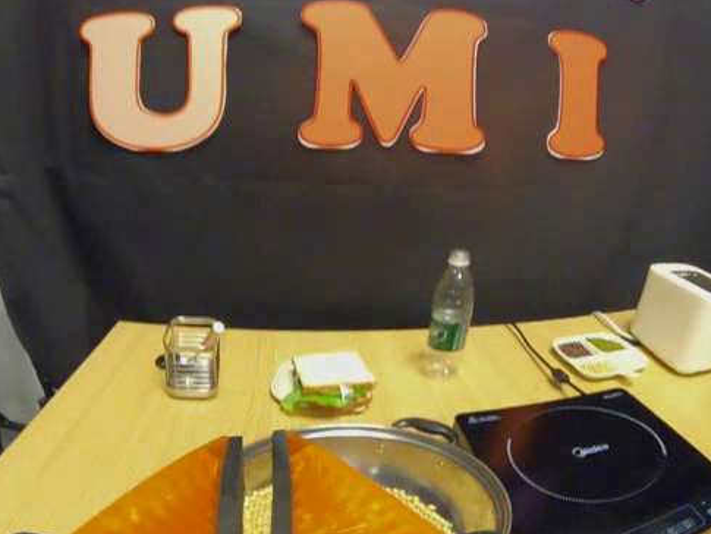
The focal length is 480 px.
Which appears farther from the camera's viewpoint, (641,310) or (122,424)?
(641,310)

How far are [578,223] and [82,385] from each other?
37.62 inches

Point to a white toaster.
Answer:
(688, 314)

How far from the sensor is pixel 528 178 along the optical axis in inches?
33.86

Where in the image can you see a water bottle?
(449, 314)

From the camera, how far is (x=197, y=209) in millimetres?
815

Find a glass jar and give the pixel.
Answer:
(192, 355)

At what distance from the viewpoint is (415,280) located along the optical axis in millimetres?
909

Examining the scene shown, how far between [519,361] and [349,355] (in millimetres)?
305

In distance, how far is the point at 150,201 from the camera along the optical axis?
805mm

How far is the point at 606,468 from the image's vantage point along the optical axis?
1.306ft

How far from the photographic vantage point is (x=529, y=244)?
2.963ft

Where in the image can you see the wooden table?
[109, 432]

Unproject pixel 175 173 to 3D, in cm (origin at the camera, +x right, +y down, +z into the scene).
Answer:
(-32.6, -19.0, 79.0)

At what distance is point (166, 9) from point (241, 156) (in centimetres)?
35.3

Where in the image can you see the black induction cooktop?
[607,483]

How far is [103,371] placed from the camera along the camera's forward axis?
62.3cm

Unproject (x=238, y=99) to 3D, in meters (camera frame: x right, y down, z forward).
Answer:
(-0.199, -0.333, 0.751)

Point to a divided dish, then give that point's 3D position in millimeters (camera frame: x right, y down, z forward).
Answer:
(597, 352), at (407, 171, 697)

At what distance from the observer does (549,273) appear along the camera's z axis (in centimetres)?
92.7

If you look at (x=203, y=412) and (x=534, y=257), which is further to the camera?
(x=534, y=257)

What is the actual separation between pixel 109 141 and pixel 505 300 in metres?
0.862

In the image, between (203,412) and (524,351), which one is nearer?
(203,412)
